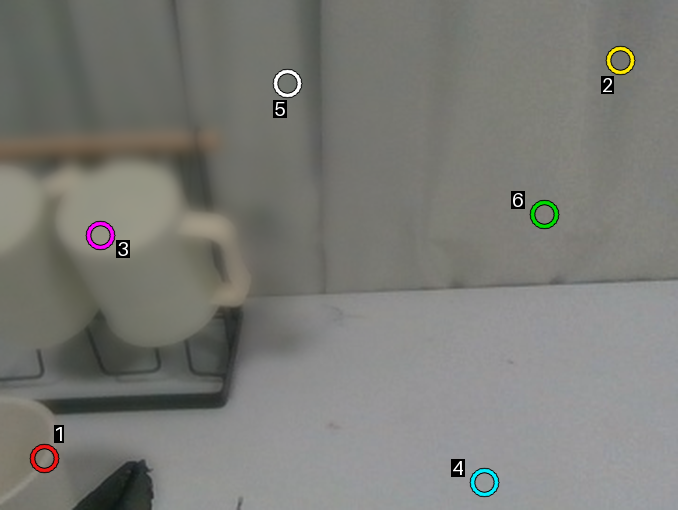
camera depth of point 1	14.0 inches
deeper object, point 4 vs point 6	point 6
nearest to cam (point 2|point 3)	point 3
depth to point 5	21.2 inches
